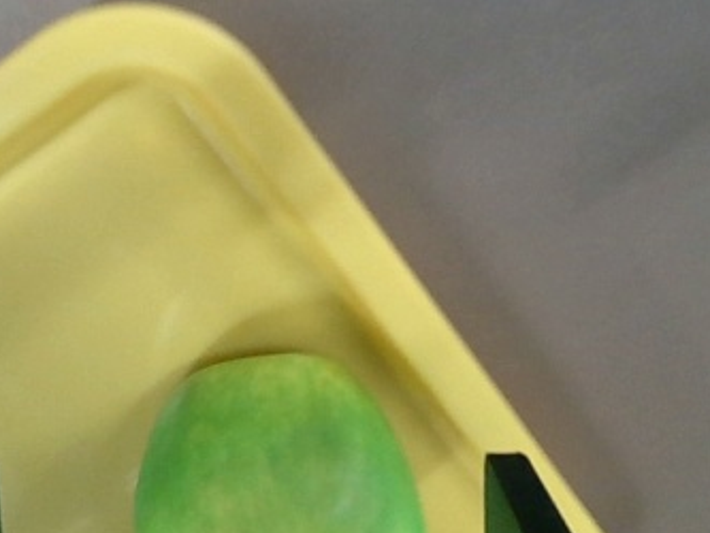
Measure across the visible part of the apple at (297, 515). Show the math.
Physical span ≈ 7.3 cm
Opposite edges: (135, 515), (423, 515)
Apparent span = 423 - 135 = 288 px
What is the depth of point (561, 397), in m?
0.27
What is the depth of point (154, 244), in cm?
23.5
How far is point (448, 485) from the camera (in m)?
0.27
